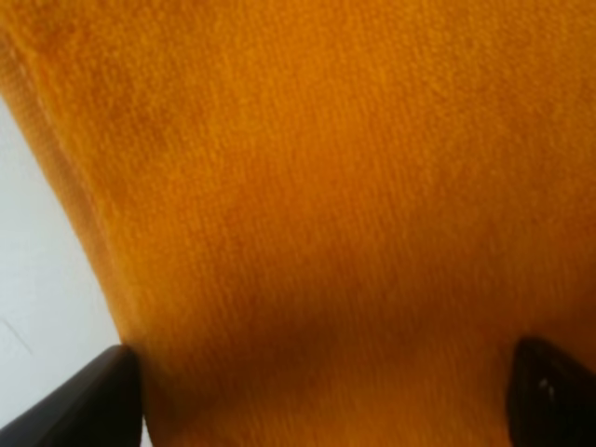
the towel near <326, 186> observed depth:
11 centimeters
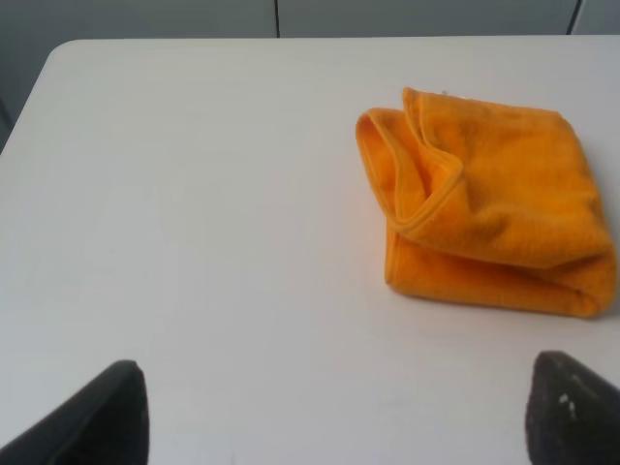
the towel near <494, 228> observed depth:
39 centimeters
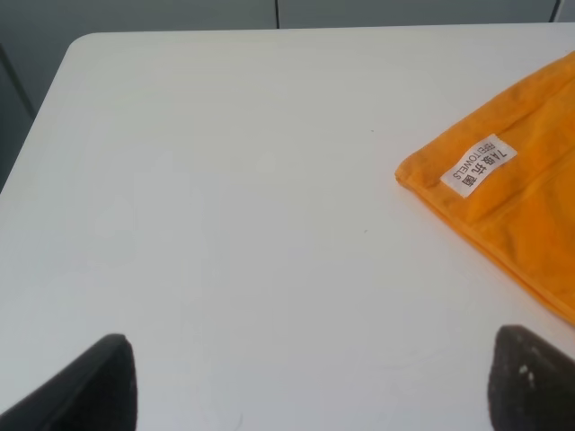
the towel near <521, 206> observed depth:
46 centimeters
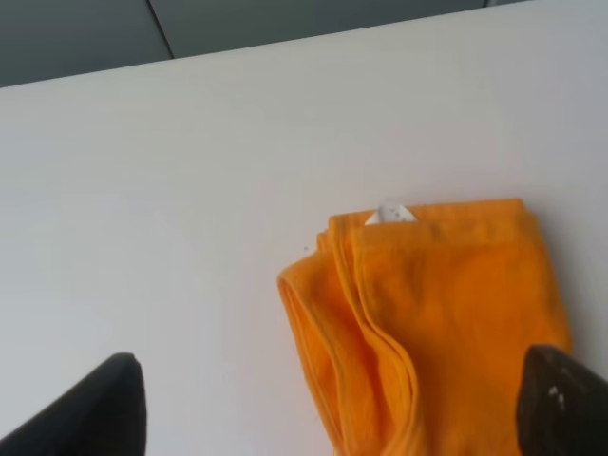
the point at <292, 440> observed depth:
41 centimeters
